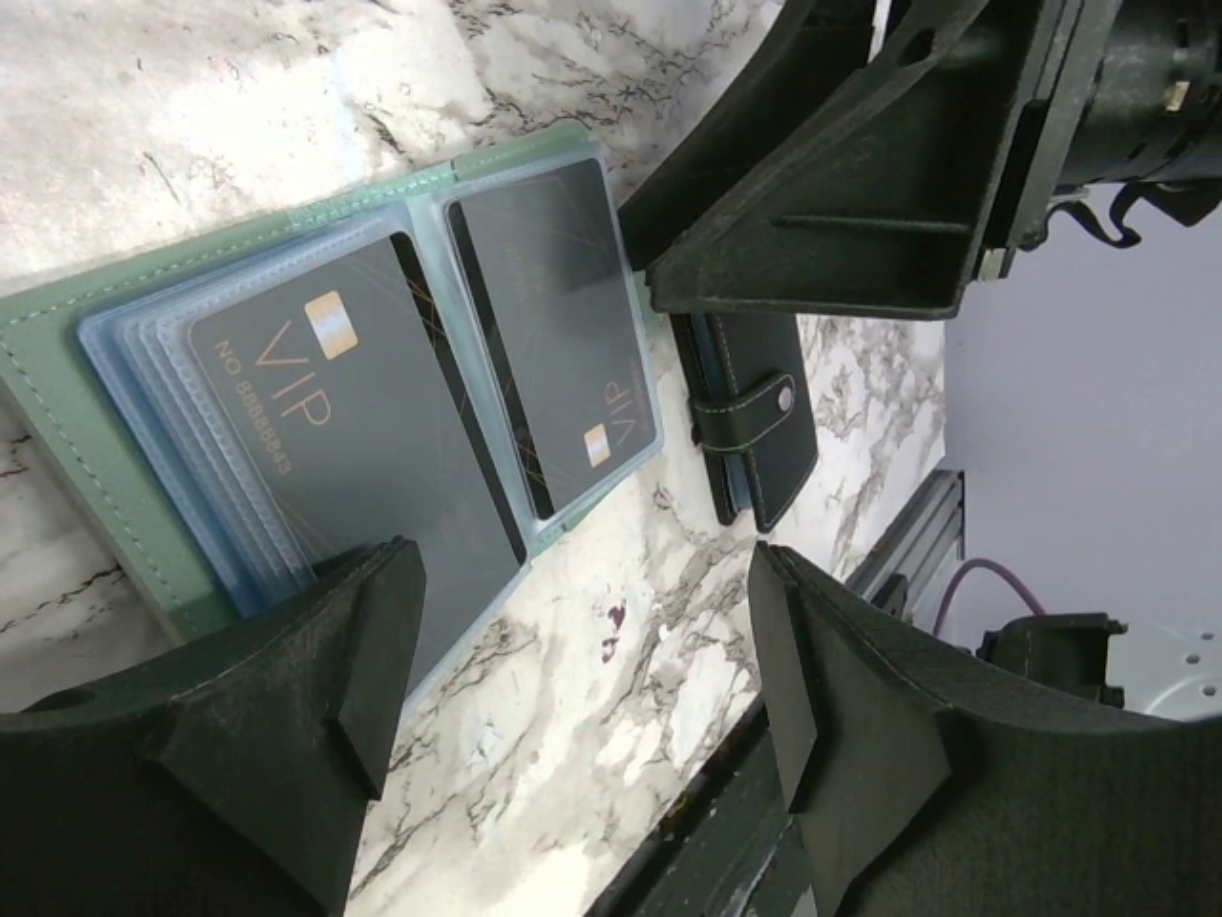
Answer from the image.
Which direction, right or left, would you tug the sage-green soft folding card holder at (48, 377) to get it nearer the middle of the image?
right
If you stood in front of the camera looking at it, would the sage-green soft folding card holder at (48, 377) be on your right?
yes
